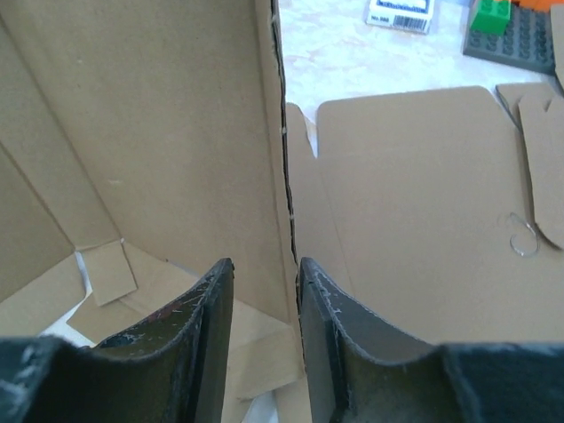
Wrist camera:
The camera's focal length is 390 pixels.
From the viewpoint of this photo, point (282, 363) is 20.8 cm away.
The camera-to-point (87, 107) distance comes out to 17.0 cm.
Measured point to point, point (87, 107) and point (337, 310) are 14.5 cm apart.
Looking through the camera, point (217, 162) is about 15.4 cm away.
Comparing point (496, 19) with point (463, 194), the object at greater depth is point (496, 19).
